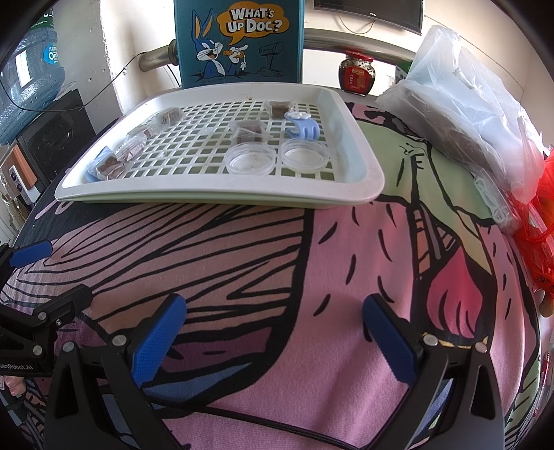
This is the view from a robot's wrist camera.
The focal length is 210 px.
Q1. Compute the norm of the vector from point <338, 61> to point <207, 303>. Measure in inches. Answer in JSON.
A1. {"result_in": 22.5}

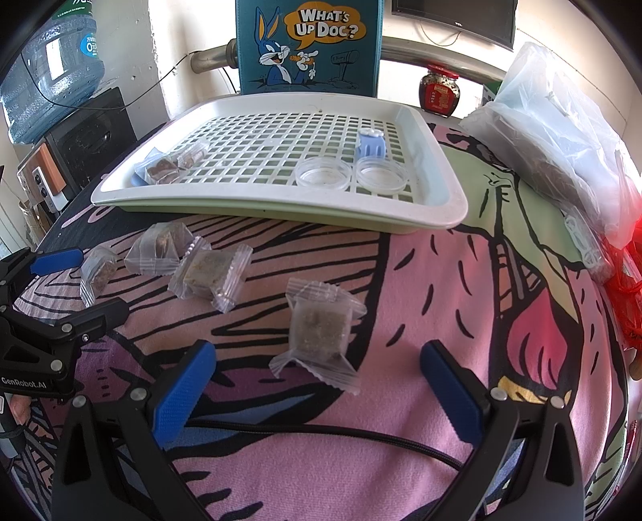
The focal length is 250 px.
Q2. Compute the norm of the vector from point <401, 359> to point <346, 402>. Measure in inches. Answer in JSON.
A2. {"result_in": 1.3}

